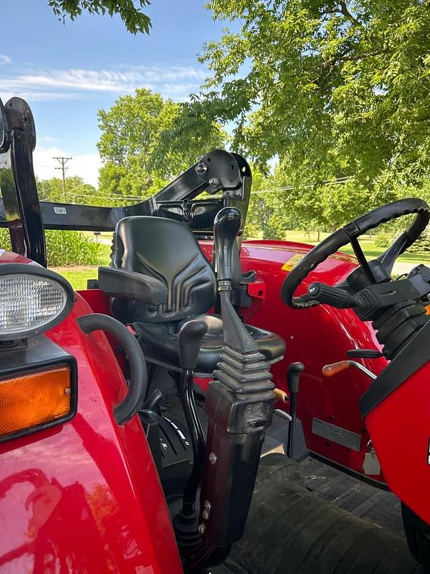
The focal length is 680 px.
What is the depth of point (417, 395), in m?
1.296
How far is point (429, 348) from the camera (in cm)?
129.7
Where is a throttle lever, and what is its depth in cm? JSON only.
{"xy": [331, 295], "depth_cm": 146.5}
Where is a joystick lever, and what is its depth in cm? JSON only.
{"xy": [195, 433], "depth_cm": 175.1}
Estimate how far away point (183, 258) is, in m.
2.747
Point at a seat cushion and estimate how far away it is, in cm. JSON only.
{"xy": [209, 348], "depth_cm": 228.5}
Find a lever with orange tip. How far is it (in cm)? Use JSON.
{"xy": [345, 366], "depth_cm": 163.9}
